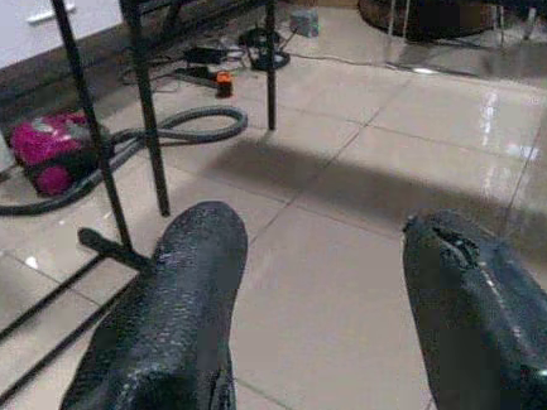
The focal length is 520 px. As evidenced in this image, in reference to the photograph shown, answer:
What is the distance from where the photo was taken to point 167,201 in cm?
133.9

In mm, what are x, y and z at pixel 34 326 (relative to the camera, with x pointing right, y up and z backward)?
(-503, -255, -1090)

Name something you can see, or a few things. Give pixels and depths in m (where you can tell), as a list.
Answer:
- vacuum (51, 153): 1.381 m
- floor tiles (329, 303)

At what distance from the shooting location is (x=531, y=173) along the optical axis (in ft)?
4.681

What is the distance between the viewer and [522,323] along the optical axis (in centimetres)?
6.2

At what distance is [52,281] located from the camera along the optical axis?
1.187 metres

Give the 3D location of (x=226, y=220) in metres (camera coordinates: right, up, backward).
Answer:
(-0.009, -0.003, -0.099)

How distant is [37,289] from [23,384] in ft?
0.826

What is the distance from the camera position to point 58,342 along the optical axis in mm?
1047

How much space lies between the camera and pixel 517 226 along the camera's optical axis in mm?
1263

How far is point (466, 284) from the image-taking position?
0.234 feet

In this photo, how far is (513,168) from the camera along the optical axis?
144.6cm
